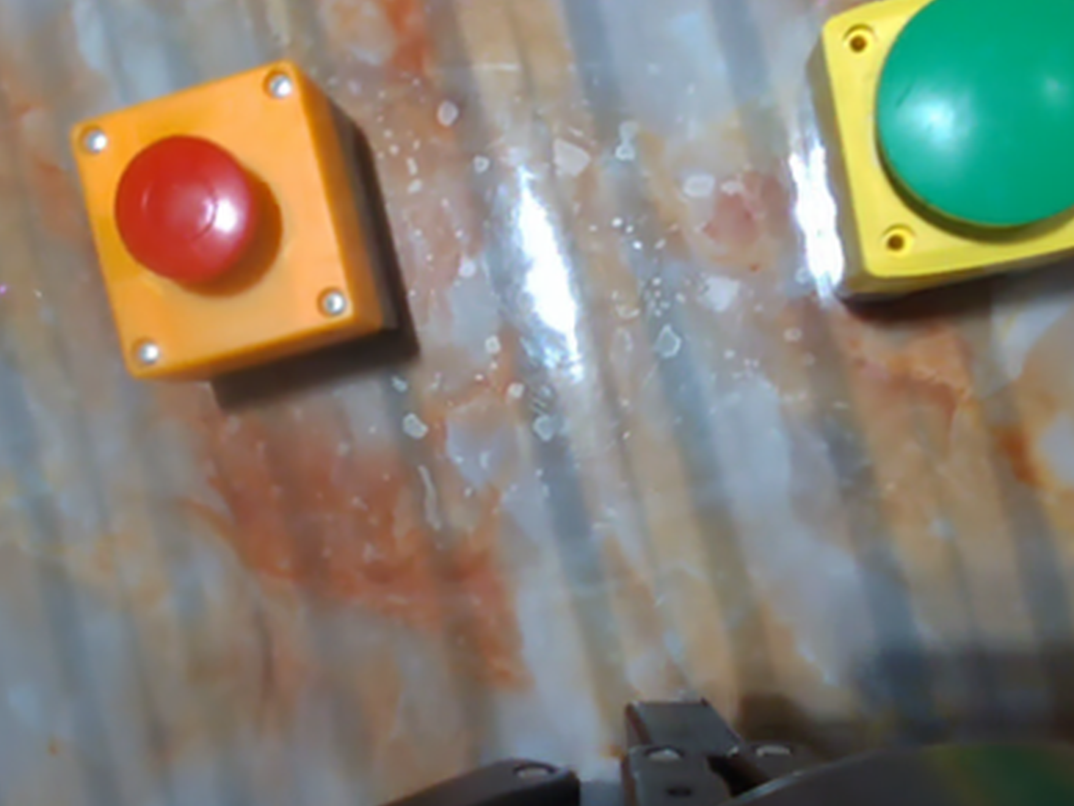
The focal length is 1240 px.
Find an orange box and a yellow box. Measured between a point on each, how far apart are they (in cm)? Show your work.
Orange box: at (291, 299), depth ~ 35.9 cm
Yellow box: at (909, 252), depth ~ 32.9 cm
Difference across the image ~ 16.7 cm
Depth difference = 35.9 - 32.9 = 3.0 cm
Straight-line distance = sqrt(difference across the image**2 + depth difference**2) = sqrt(16.7**2 + 3.0**2) = 17.0 cm
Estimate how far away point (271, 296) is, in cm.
35.9
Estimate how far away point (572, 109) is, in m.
0.409
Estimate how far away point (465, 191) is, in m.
0.416
